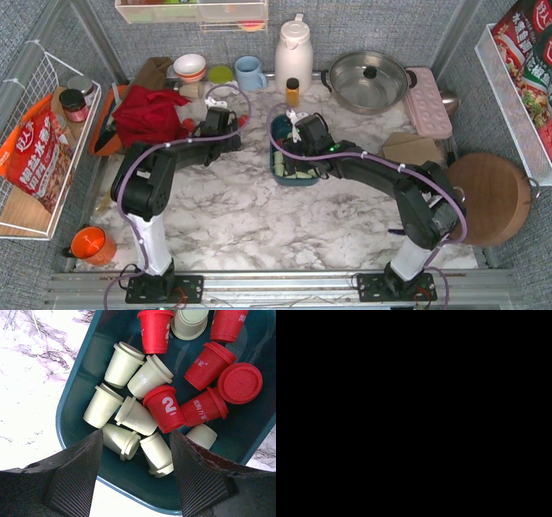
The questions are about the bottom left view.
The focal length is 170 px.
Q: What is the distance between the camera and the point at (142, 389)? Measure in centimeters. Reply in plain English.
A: Its depth is about 17.3cm.
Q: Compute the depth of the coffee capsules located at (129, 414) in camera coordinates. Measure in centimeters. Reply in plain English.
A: It's about 17.7cm away.
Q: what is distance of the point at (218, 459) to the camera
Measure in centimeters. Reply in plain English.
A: Close to 8.4cm.
